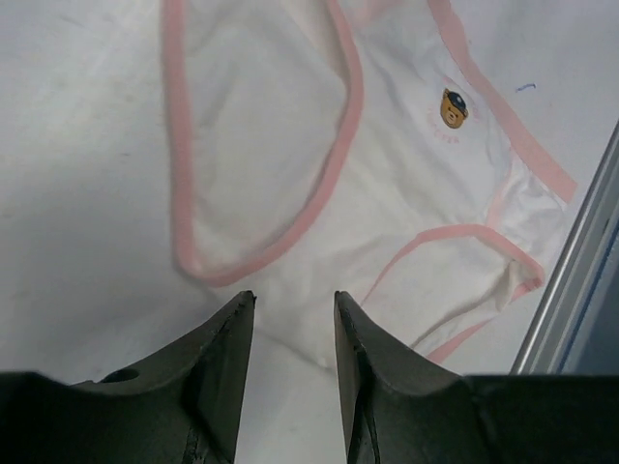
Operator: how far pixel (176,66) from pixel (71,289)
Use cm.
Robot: 9.8 cm.
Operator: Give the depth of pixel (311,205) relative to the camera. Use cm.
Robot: 19.2 cm.
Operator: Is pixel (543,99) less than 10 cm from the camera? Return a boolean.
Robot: False
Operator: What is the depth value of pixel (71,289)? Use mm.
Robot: 145 mm.
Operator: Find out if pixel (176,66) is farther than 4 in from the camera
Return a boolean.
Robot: True
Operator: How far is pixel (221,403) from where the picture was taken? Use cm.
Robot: 9.1 cm.
